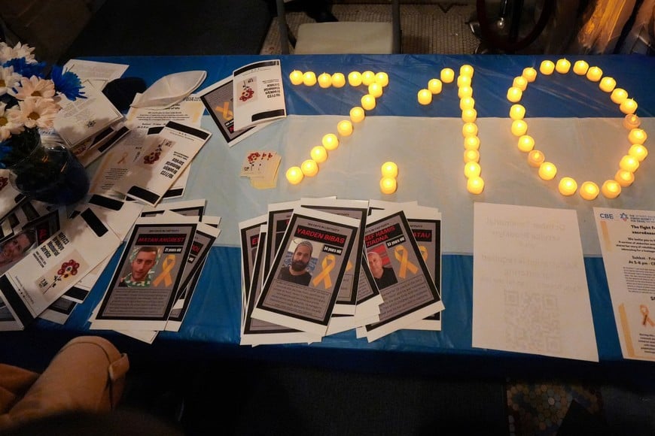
What would you say the width of the stack of flyers at (261, 168) is?

about 7.9 cm

What would you say the width of the glass vase is?

about 15.8 cm

What depth does the camera see the glass vase at?

about 86.6 cm

How distant is the stack of flyers at (261, 168) from the glass vase at (50, 174)?

about 38.8 cm

